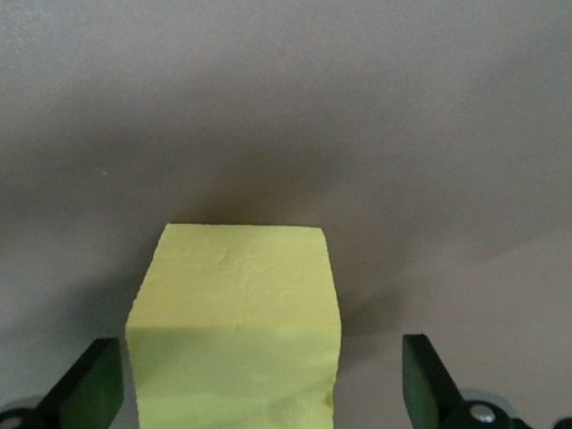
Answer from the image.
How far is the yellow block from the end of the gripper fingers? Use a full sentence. The distance separating the yellow block from the fingertips is 3.8 cm.
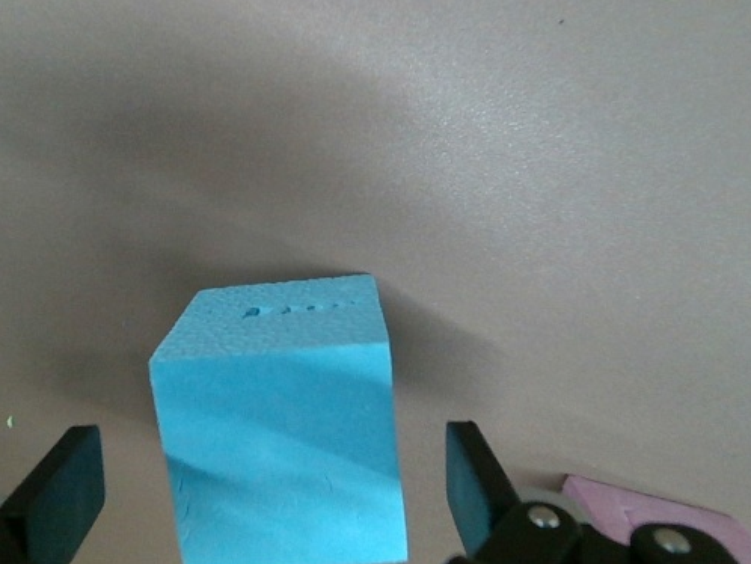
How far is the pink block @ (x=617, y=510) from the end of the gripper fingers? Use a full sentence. The distance separating the pink block @ (x=617, y=510) from the fingertips is 12.1 cm.
